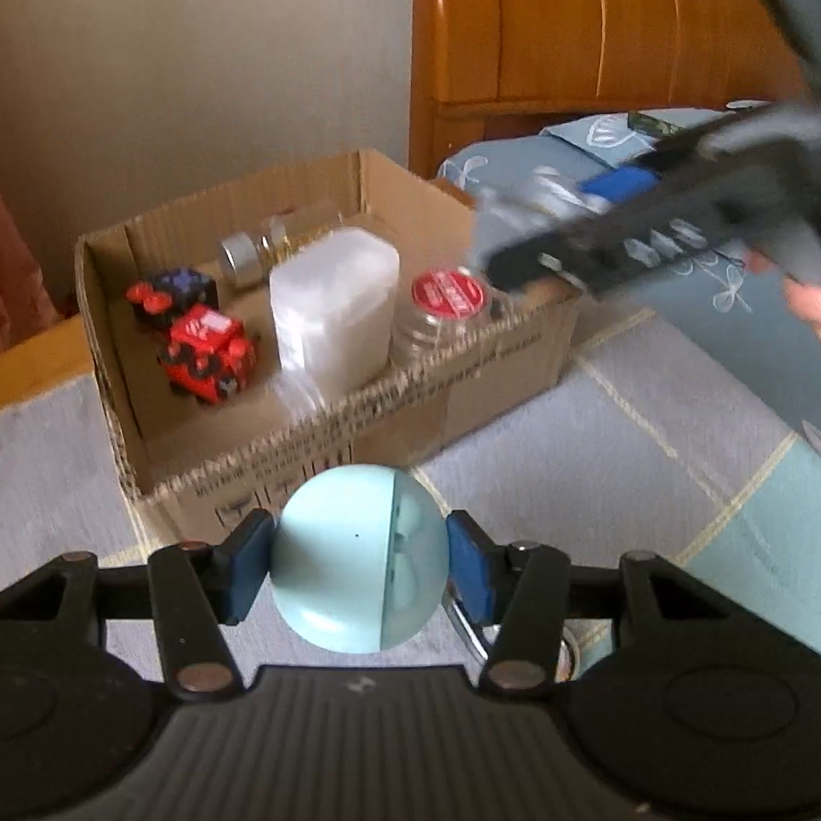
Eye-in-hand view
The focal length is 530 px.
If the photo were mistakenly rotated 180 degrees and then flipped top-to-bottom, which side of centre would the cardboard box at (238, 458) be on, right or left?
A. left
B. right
B
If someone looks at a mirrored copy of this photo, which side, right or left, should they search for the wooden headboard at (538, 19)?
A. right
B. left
B
